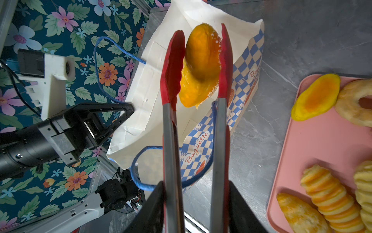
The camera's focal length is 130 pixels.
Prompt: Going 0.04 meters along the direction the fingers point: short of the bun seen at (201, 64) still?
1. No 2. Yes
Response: 2.

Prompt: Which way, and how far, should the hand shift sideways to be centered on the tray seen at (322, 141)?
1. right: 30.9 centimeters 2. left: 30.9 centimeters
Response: 1.

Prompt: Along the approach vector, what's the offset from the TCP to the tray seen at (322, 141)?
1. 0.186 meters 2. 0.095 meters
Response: 1.

